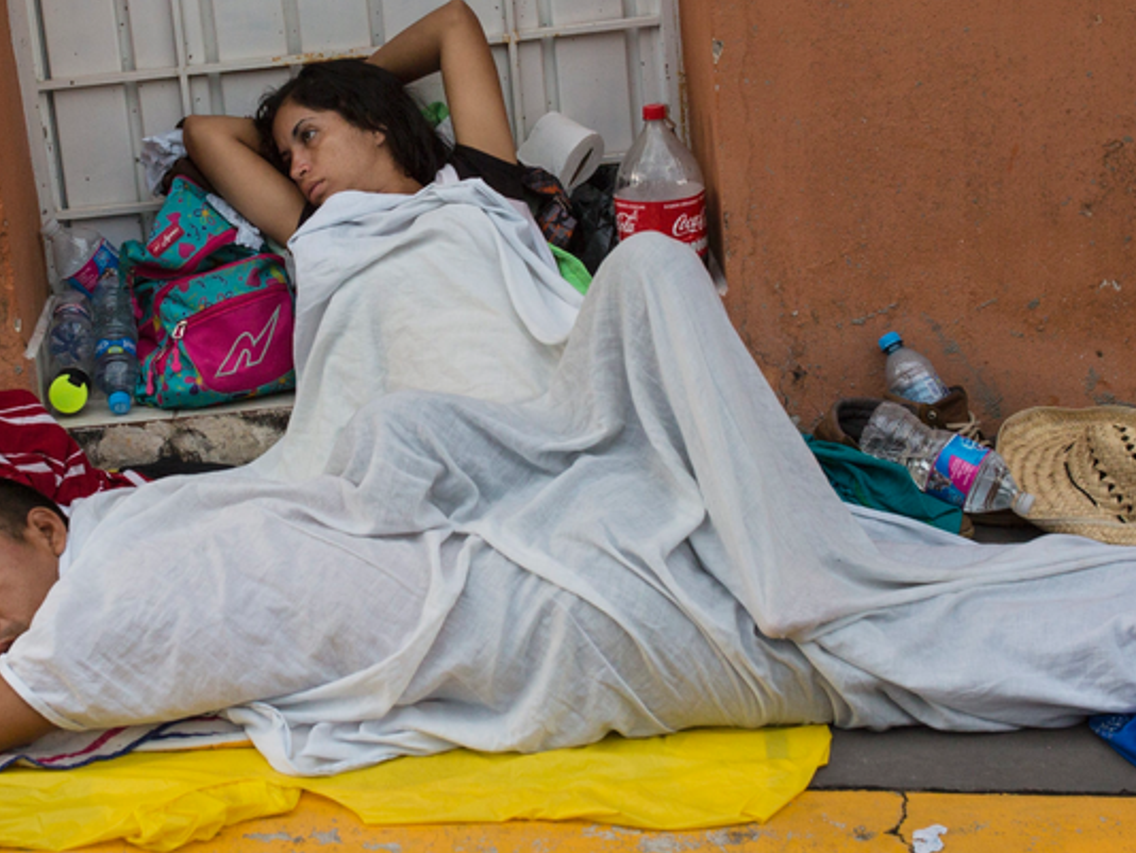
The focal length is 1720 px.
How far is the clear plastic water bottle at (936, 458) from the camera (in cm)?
367.2
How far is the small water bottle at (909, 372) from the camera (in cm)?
395.4
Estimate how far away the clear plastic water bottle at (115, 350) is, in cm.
429.3
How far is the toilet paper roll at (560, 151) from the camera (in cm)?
441.4
